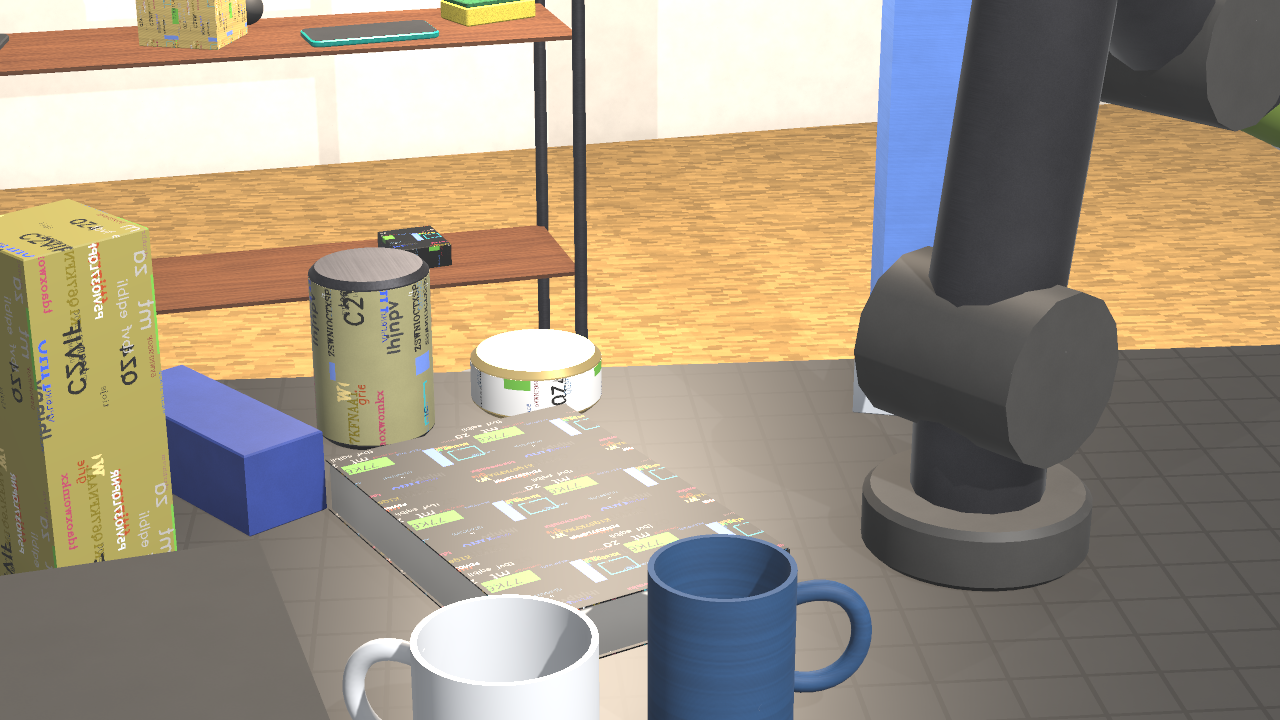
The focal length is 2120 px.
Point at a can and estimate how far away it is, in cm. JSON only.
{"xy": [535, 372], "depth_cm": 133.8}
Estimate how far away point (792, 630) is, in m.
0.978
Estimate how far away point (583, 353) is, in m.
1.367
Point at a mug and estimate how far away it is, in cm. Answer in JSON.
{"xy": [738, 635], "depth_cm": 95.5}
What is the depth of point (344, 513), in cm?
121.3
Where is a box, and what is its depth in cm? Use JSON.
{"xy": [80, 392], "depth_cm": 105.2}
